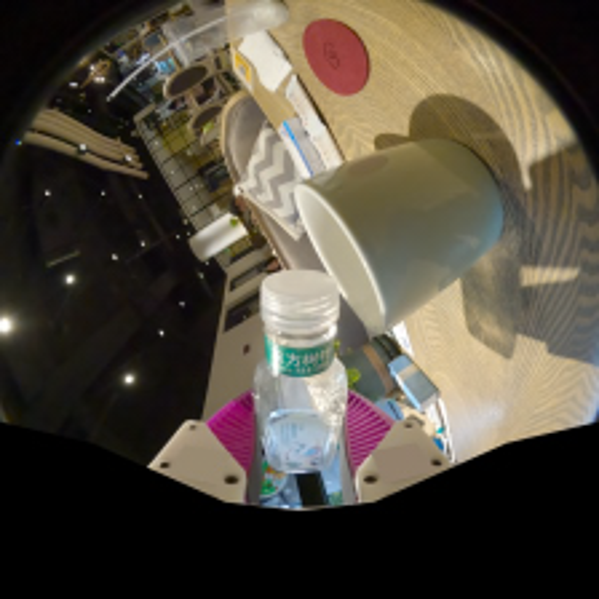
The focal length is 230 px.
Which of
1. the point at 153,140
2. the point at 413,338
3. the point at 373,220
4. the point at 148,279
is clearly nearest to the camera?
the point at 373,220

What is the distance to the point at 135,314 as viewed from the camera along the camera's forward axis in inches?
110.85

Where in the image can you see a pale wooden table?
(509,108)

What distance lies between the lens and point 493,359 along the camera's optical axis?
0.482 feet

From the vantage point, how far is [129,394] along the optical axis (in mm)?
2081

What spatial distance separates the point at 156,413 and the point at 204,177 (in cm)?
532.1

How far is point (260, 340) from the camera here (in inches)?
114.92

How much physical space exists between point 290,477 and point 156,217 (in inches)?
225.80

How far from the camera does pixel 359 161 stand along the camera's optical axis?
87mm

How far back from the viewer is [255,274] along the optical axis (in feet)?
18.786

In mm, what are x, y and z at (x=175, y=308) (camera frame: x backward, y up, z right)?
(-3901, -186, -2311)

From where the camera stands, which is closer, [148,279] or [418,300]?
[418,300]

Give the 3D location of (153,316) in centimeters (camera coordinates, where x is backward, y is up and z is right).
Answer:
(-321.3, -29.0, -234.0)

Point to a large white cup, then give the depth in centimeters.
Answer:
[407, 225], 7.2 centimeters

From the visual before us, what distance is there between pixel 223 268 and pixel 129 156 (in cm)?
415.6

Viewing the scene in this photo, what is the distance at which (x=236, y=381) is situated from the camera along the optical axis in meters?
2.414

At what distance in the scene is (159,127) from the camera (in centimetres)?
401.8

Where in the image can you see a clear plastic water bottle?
(300, 375)

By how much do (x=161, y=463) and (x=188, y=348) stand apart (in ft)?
13.212

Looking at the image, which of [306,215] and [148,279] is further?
[148,279]

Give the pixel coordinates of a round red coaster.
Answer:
(335,46)
